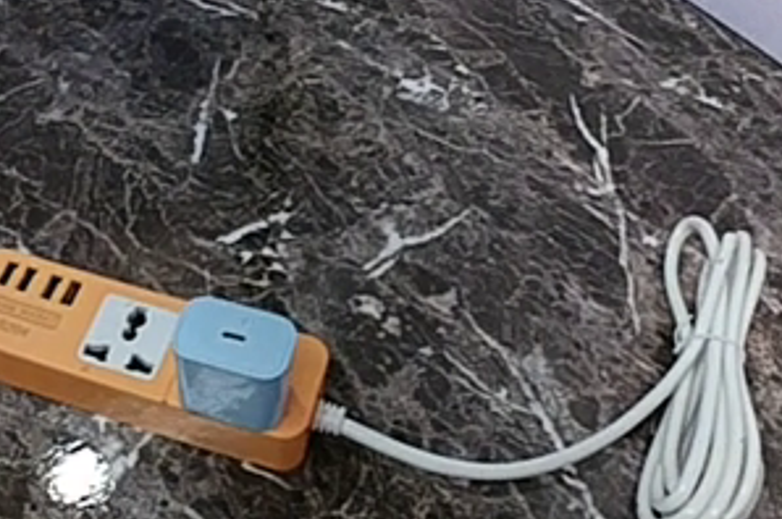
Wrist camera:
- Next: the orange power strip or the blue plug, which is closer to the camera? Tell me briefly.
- I'd say the blue plug.
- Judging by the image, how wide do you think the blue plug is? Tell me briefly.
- About 1.6 inches across.
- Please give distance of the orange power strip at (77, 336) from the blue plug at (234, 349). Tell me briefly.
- 3.3 inches or so.
